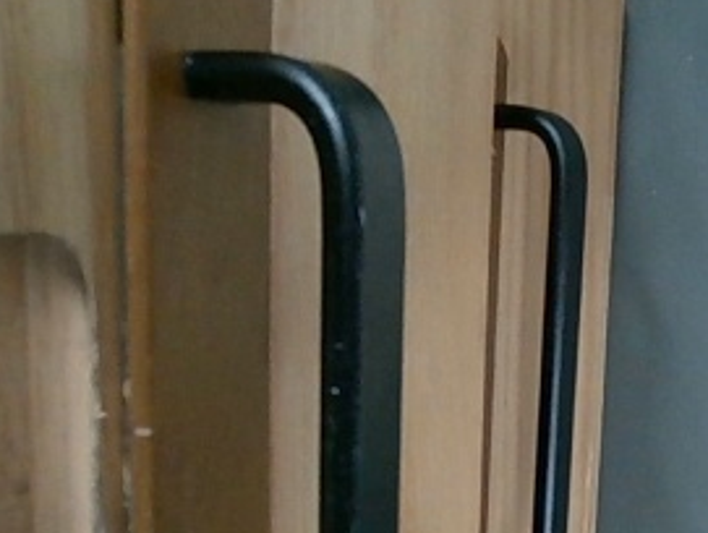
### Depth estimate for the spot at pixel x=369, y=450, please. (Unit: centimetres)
16.9 centimetres

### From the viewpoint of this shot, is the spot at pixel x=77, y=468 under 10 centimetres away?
no

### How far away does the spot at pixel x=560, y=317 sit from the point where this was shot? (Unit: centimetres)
29.5 centimetres

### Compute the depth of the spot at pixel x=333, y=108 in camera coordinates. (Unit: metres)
0.165 metres

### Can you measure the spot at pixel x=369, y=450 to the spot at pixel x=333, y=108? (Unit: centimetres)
5.6 centimetres

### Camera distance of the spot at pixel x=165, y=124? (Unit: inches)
6.8 inches

